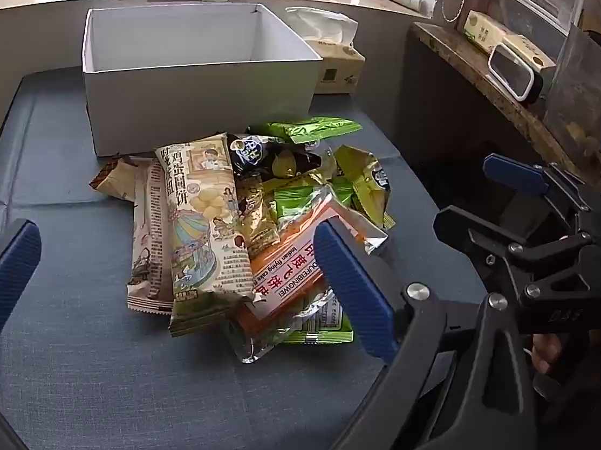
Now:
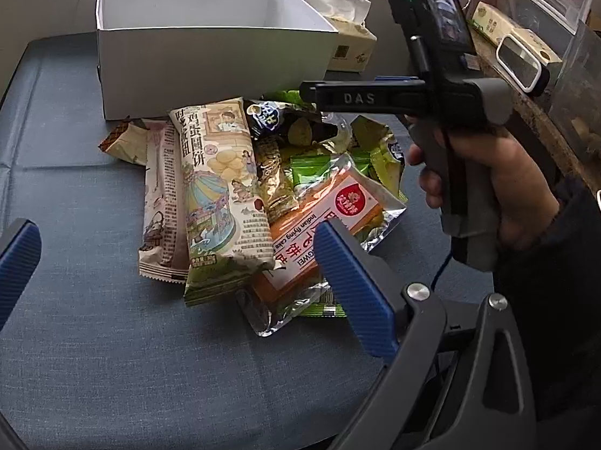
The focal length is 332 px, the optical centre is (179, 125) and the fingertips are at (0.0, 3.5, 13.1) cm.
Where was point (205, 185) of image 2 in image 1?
[187, 224]
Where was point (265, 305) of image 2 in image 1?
[248, 334]
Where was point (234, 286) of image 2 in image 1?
[218, 318]
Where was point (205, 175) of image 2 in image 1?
[188, 214]
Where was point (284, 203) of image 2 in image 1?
[266, 237]
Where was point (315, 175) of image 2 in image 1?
[298, 207]
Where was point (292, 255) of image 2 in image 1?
[273, 287]
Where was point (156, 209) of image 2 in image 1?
[143, 245]
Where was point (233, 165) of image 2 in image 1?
[214, 203]
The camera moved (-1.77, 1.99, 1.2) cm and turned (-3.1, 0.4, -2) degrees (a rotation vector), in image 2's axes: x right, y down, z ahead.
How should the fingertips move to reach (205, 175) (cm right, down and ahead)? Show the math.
Match in image 1: (188, 214)
Lens distortion: small
Corrected for the turn = (188, 214) rotated by (3.1, -0.4, 2) degrees = (183, 195)
Parallax in x = 183 - 205 = -22 px
Pixels from centre = 183 - 179 = 4 px
Depth = (focal length × move right - pixels from centre × move ahead) / parallax = (332 × (-1.77) - 4 × 1.2) / (-22) = (-587.64 - 4.8) / (-22) = -592.44 / (-22) = 26.9 cm
Right of the camera = (x - centre x) × depth / focal length = (205 - 179) × 26.9 / 332 = 2.1 cm
Down from the camera = (y - centre y) × depth / focal length = (175 - 125) × 26.9 / 332 = 4.1 cm
From the fingertips = (right, down, depth) - fingertips = (2.1, 4.1, 26.9) - (0.0, 3.5, 13.1) = (2.1, 0.6, 13.8) cm
Would closing now pinch that exact spot? no
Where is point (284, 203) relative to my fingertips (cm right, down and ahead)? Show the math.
Match in image 1: (266, 237)
Lens distortion: small
Corrected for the turn = (266, 237) rotated by (3.1, -0.4, 2) degrees = (259, 220)
Parallax in x = 259 - 284 = -25 px
Pixels from centre = 259 - 179 = 80 px
Depth = (focal length × move right - pixels from centre × move ahead) / parallax = (332 × (-1.77) - 80 × 1.2) / (-25) = (-587.64 - 96) / (-25) = -683.64 / (-25) = 27.3 cm
Right of the camera ≈ 9.2 cm
Down from the camera ≈ 6.8 cm
From the fingertips = (right, down, depth) - fingertips = (9.2, 6.8, 27.3) - (0.0, 3.5, 13.1) = (9.2, 3.3, 14.2) cm
Would closing now pinch that exact spot? no
